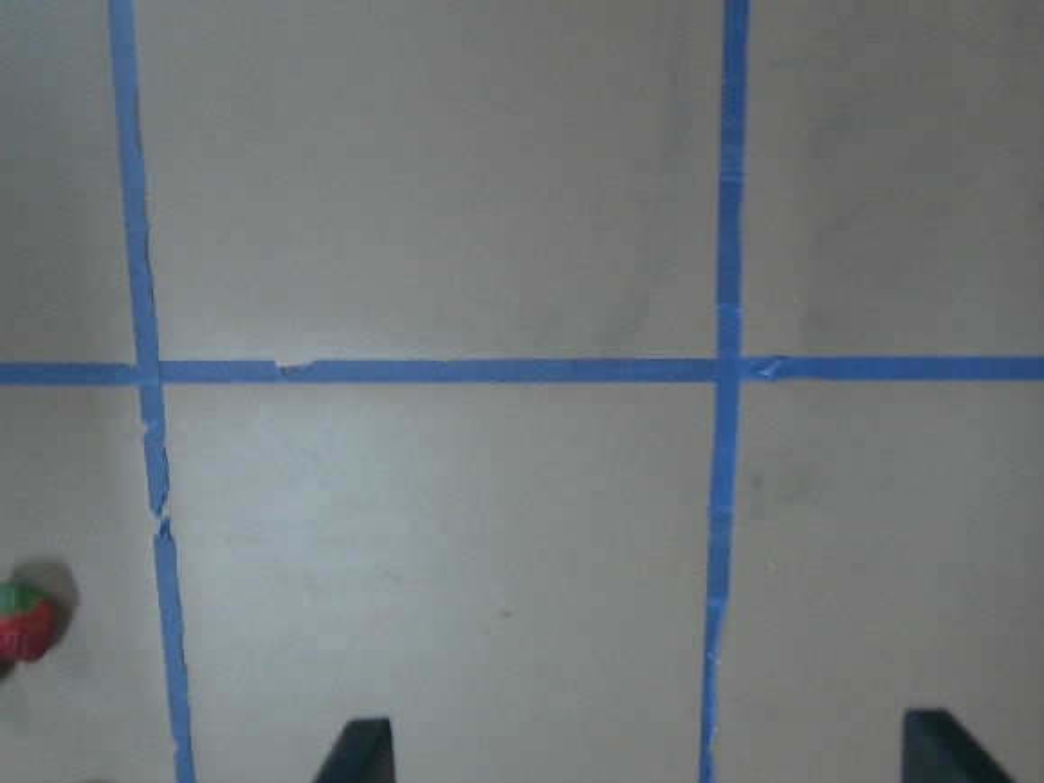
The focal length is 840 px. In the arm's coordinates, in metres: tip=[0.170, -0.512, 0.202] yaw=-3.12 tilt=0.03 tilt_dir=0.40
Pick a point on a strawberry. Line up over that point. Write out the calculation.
Strawberry: pixel (26, 608)
Spot straight below the gripper: (624, 516)
Gap right in the picture ≈ -0.255 m
Gap up in the picture ≈ -0.032 m
Picture right, in the arm's axes = (cos(yaw), sin(yaw)) = (cos(-3.12), sin(-3.12)) = (-1.000, -0.022)
Picture up, in the arm's axes = (-sin(yaw), cos(yaw)) = (0.022, -1.000)
Move = gap right × picture right + gap up × picture up = -0.255 × (-1.000, -0.022) + (-0.032) × (0.022, -1.000) = (0.254, 0.038) m
Target = tip + move = (0.170, -0.512) + (0.254, 0.038) = (0.424, -0.474) m
Length of the move = √(0.254² + 0.038²) = 0.257 m
Already lined up (within 0.02 m)? 0.257 ≥ 0.02, so no
